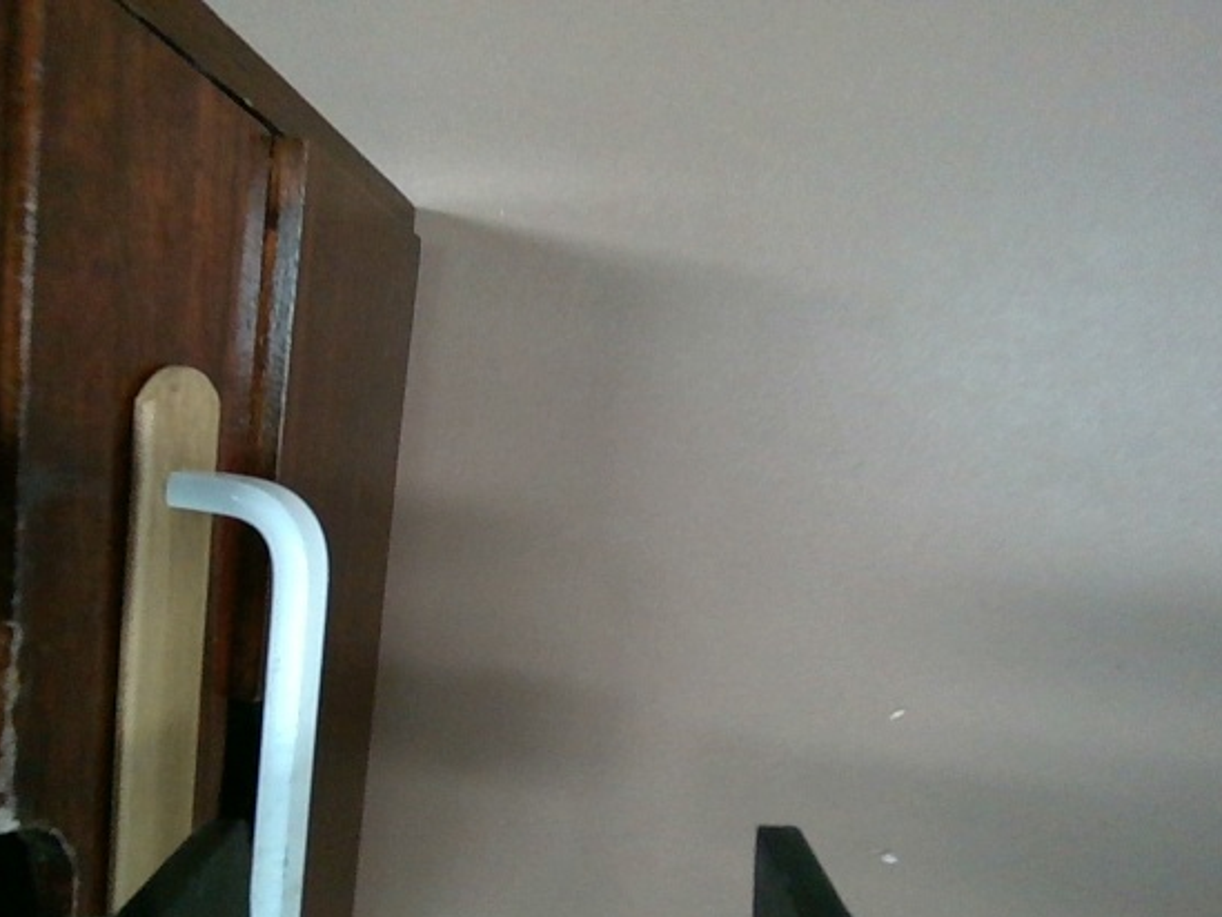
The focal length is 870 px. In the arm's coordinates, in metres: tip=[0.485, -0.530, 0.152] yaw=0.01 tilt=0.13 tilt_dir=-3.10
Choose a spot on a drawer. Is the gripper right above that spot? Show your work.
Drawer: at (170, 668)
Where the gripper would land: (583, 668)
Offset right in the image ≈ -0.071 m
Offset up in the image ≈ 0.036 m
Image right, in the arm's axes = (cos(yaw), sin(yaw)) = (cos(0.01), sin(0.01)) = (1.000, 0.010)
Image up, in the arm's axes = (-sin(yaw), cos(yaw)) = (-0.010, 1.000)
Move = offset right · image right + offset up · image up = -0.071 · (1.000, 0.010) + 0.036 · (-0.010, 1.000) = (-0.071, 0.035) m
New position = tip + move = (0.485, -0.530) + (-0.071, 0.035) = (0.414, -0.495) m
Distance to move = √((-0.071)² + 0.035²) = 0.079 m
Lined up (within 0.02 m)? 0.079 ≥ 0.02, so no
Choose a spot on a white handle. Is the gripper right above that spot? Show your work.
White handle: at (294, 760)
Where the gripper would land: (583, 668)
Offset right in the image ≈ -0.044 m
Offset up in the image ≈ 0.017 m, after correcting for the viewing angle (in raw pixels, the point is below the landing spot)
Image right, in the arm's axes = (cos(yaw), sin(yaw)) = (cos(0.01), sin(0.01)) = (1.000, 0.010)
Image up, in the arm's axes = (-sin(yaw), cos(yaw)) = (-0.010, 1.000)
Move = offset right · image right + offset up · image up = -0.044 · (1.000, 0.010) + 0.017 · (-0.010, 1.000) = (-0.044, 0.017) m
New position = tip + move = (0.485, -0.530) + (-0.044, 0.017) = (0.441, -0.513) m
Distance to move = √((-0.044)² + 0.017²) = 0.047 m
Lined up (within 0.02 m)? 0.047 ≥ 0.02, so no
